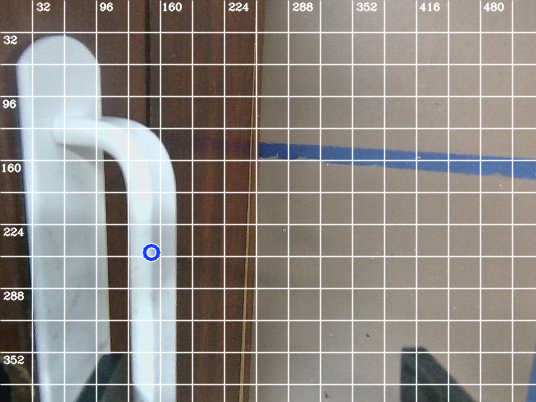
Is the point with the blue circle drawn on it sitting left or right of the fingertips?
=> left
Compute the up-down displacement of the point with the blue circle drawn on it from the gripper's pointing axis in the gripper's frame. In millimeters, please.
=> up by 48 mm
